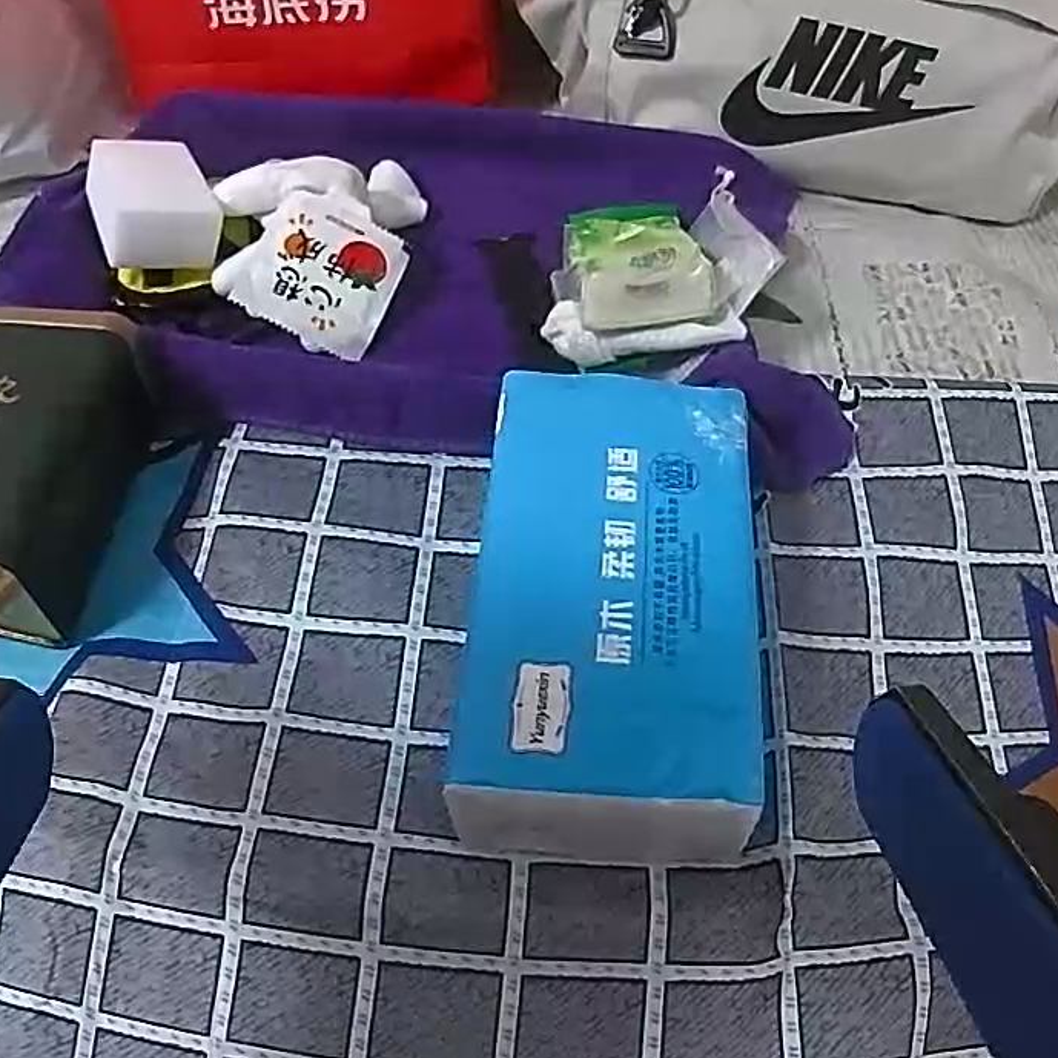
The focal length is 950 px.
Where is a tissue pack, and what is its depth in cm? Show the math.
Location: (613, 610)
Opposite edges: (469, 616), (765, 622)
Size in pixels = √((765 - 469)² + (622 - 616)²) = 296 px
Real size ≈ 8.7 cm
Depth = focal length · real size / size in pixels = 950 · 8.7 / 296 = 27.9 cm
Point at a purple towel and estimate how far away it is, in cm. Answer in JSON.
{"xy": [461, 255], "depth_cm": 46.3}
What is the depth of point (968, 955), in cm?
7.0
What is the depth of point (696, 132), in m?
0.48
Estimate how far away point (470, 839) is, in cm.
26.7
